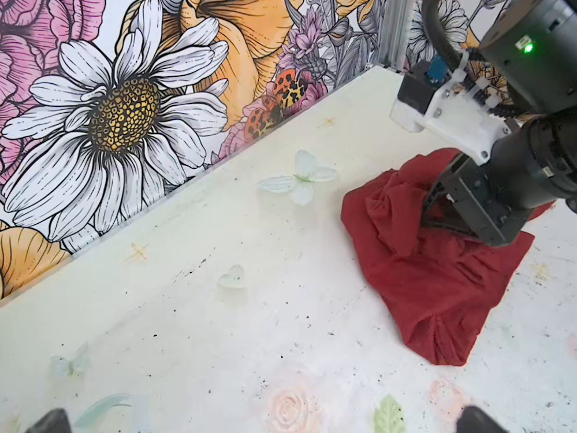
### For this image, is the camera closer to the spot at (388, 287) or not, when compared with the spot at (364, 10)? Reply YES or NO.
YES

### Say the depth of the spot at (447, 222). Measure in centimetres. Roughly is fine. Tell me briefly.
About 37 cm.

### Please identify which of the spot at (480, 281) and the spot at (123, 432) is nearest the camera. Tell me briefly.
The spot at (123, 432) is closer to the camera.

### Report the depth value at the spot at (369, 414). Measure in centimetres. Roughly is fine. Tell me briefly.
Estimated at 37 cm.

### camera to the spot at (8, 55) distance pls
Measure in centimetres. Roughly is fine. Tell me briefly.
About 37 cm from the camera.

